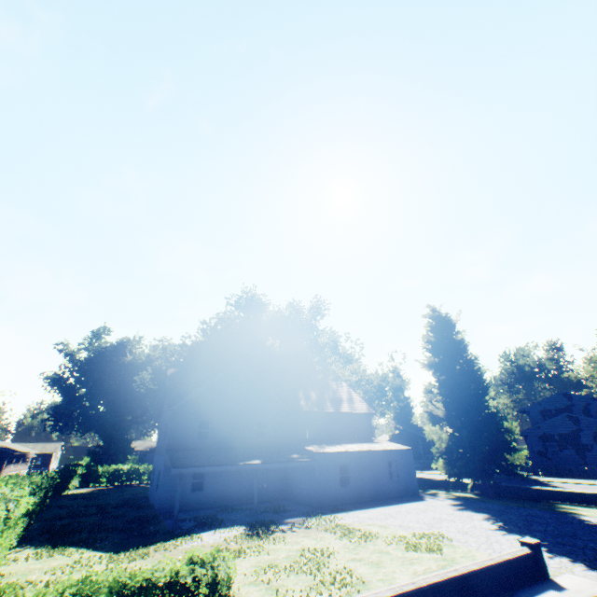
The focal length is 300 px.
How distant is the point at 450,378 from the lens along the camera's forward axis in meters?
26.5

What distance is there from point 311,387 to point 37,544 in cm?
2434

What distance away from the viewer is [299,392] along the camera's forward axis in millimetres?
32312

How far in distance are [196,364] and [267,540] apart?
29.3 m

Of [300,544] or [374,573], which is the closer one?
[374,573]

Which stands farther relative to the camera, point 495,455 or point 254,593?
point 495,455

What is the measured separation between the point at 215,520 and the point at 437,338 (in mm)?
22675

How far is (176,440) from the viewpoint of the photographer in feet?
76.2

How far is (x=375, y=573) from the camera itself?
994 cm

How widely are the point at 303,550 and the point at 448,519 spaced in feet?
31.1

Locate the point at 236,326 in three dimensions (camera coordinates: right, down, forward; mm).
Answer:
(-11241, 4987, 54094)

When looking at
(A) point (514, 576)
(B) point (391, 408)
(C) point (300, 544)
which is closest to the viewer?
(A) point (514, 576)

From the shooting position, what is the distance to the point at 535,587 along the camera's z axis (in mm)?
8414

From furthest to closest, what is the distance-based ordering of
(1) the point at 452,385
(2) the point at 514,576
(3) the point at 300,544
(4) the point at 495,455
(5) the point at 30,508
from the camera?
(1) the point at 452,385 → (4) the point at 495,455 → (5) the point at 30,508 → (3) the point at 300,544 → (2) the point at 514,576

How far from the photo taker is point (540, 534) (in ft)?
43.8

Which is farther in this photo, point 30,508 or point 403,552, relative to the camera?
point 30,508

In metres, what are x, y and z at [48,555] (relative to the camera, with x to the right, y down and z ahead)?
(-10.67, 10.95, 12.72)

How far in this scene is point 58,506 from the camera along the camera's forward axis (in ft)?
80.9

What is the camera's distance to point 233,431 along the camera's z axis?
25391 mm

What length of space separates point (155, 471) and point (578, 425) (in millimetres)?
46829

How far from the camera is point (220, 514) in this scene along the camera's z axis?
19688 millimetres

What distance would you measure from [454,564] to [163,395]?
28.3 m

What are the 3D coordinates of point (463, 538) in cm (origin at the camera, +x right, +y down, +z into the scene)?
(727, 1061, 1318)
